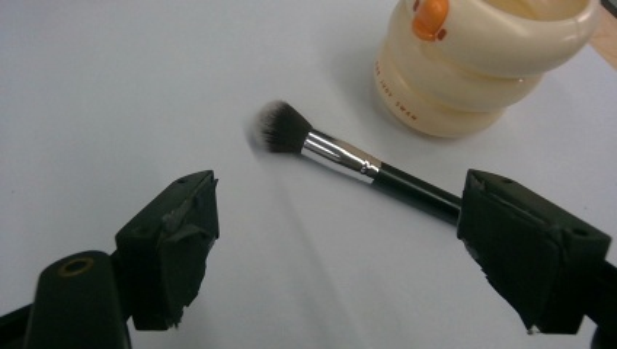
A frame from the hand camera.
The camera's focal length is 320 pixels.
**Question:** How far is it from the cream-coloured cup at pixel column 466, row 80 over to the makeup brush at pixel column 349, row 156? Roughly is fine. Write numbers in words.
**Answer:** Three inches

**Question:** The cream-coloured cup at pixel column 466, row 80 — depth? Roughly is fine. Write numbers in words.
**Answer:** Seven inches

**Question:** Next, the distance between the white counter at pixel column 109, row 87 and the point at column 69, row 50. Roughly is fine. Write numbers in words.
**Answer:** Two inches

**Question:** i need the depth for the white counter at pixel column 109, row 87
Roughly is fine. Write numbers in words.
**Answer:** Nine inches

**Question:** Need the farther of the point at column 600, row 311 and the makeup brush at pixel column 349, row 156 from the camera.
**Answer:** The makeup brush at pixel column 349, row 156

**Question:** Not the pixel distance, the real one: how far is the point at column 219, row 253 from the point at column 600, row 311? Roughly is fine. Write numbers in words.
**Answer:** Seven inches

**Question:** Is the point at column 511, row 278 set back farther from the camera than the point at column 69, row 50?
**Answer:** Nope

**Question:** Find the difference in distance from the camera, the point at column 284, row 319 versus the point at column 492, row 255. Roughly is fine. Write numbers in words.
**Answer:** Four inches

